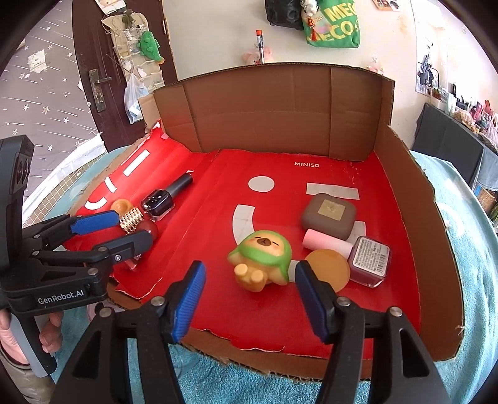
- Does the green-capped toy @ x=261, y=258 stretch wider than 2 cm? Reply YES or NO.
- YES.
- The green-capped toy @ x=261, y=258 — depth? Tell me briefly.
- About 12.2 cm from the camera.
